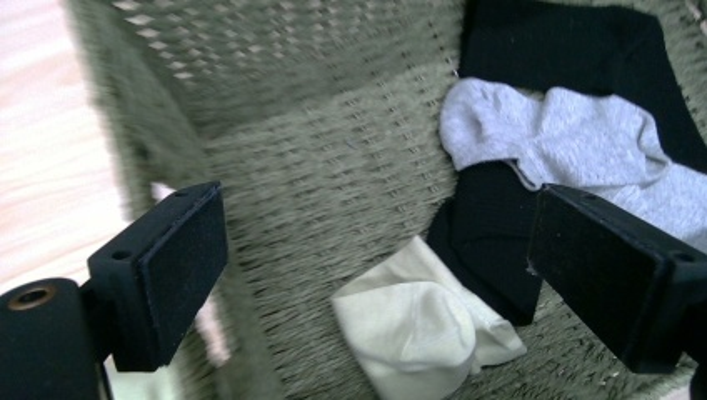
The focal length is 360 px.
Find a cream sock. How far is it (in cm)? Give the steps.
Position in the image: (417, 327)
Edges: (364, 368), (471, 294)
Size in pixels = sqrt((471 - 364)^2 + (368 - 294)^2) = 130 px
Real size ≈ 7.4 cm
Depth = focal length * real size / size in pixels = 360 * 7.4 / 130 = 20.5 cm
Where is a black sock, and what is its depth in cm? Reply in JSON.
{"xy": [491, 242], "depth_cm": 22.6}
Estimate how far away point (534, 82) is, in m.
0.25
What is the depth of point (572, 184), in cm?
22.1
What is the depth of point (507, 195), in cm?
22.6
